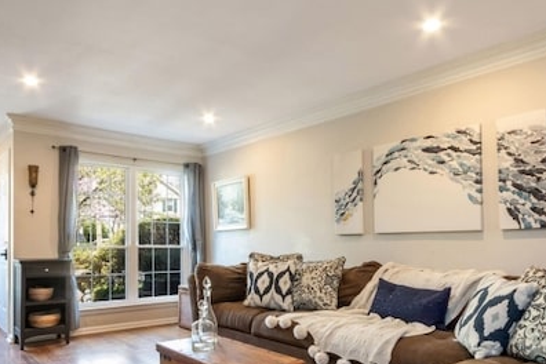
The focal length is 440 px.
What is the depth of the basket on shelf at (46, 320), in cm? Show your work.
Edges: (27, 319), (61, 318)
Actual span ≈ 35.4 cm
Apparent span = √((61 - 27)² + (319 - 318)²) = 34 px
Distance = focal length · actual span / apparent span = 440 · 35.4 / 34 = 458.1 cm
